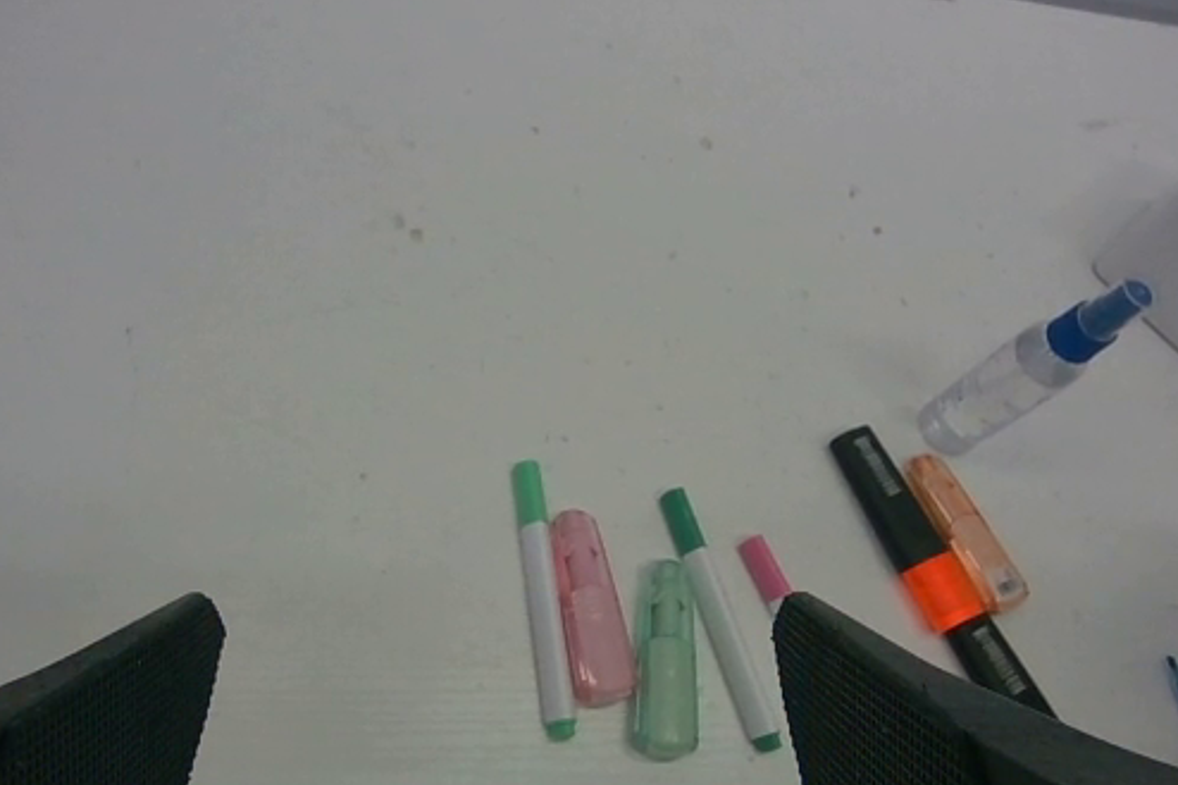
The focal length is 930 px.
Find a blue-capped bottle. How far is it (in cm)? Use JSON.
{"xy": [1033, 366], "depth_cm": 40.6}
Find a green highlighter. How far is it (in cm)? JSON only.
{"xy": [668, 650], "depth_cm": 39.8}
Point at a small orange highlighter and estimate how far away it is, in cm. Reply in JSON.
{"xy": [955, 514], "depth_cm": 45.2}
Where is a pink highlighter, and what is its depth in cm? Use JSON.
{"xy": [604, 669], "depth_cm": 38.9}
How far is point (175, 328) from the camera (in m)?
0.42
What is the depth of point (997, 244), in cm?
53.9
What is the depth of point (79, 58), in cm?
46.2
